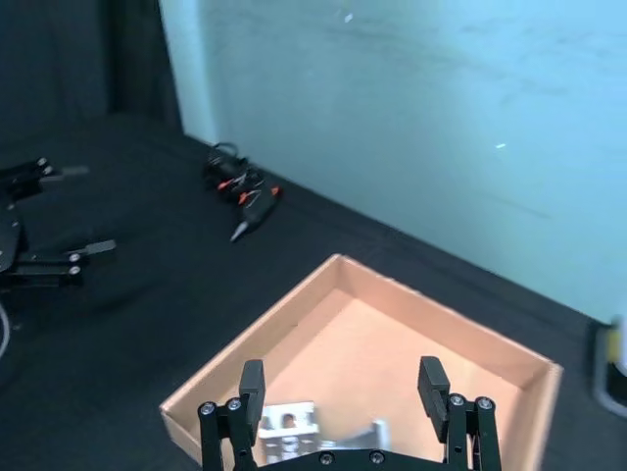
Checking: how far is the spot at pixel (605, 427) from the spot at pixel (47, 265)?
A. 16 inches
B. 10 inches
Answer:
A. 16 inches
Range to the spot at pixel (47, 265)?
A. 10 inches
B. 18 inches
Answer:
A. 10 inches
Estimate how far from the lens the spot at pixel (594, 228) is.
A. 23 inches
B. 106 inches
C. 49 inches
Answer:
A. 23 inches
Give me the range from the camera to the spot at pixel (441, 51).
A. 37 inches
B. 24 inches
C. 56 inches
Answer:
B. 24 inches
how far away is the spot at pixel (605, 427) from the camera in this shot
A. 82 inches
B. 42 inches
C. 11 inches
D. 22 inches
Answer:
C. 11 inches
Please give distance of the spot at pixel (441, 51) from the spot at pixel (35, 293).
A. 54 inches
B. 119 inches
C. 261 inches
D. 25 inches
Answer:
D. 25 inches
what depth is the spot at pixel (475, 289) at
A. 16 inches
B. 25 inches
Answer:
A. 16 inches
